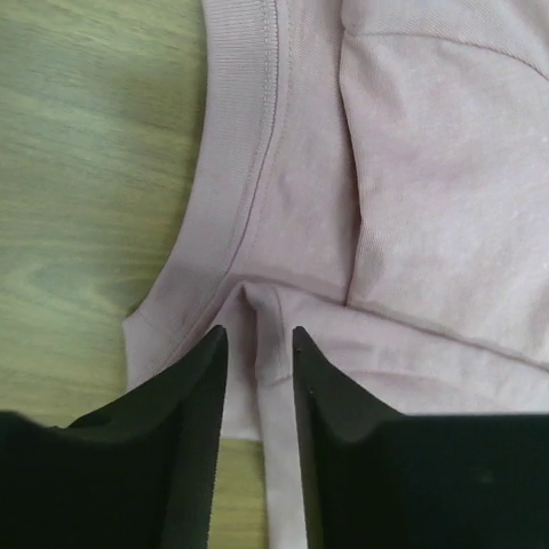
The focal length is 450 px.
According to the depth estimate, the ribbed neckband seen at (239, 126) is 0.155 metres from the camera.
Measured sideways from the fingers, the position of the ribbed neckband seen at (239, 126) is 0.006 metres left.
